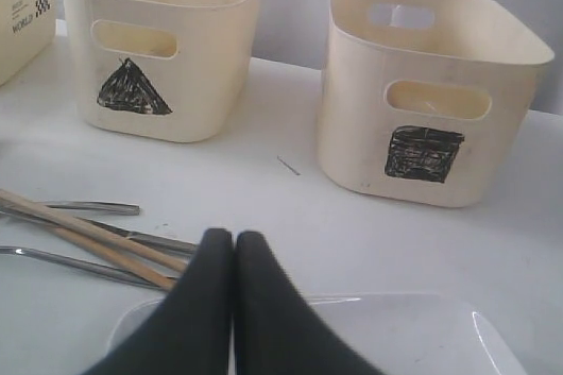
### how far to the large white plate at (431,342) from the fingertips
Around 0.270 m to the large white plate at (431,342).

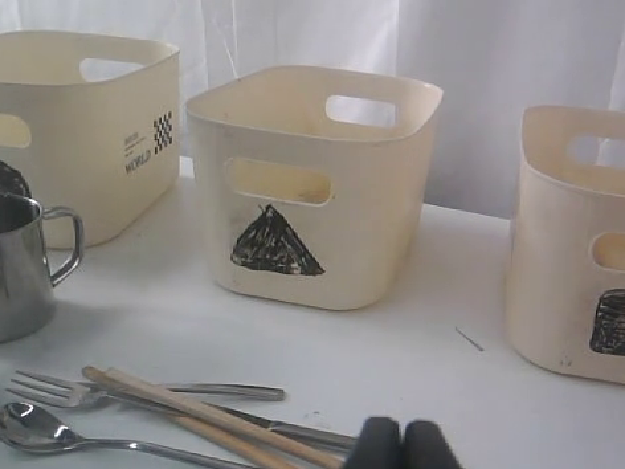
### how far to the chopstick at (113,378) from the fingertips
Around 0.346 m to the chopstick at (113,378).

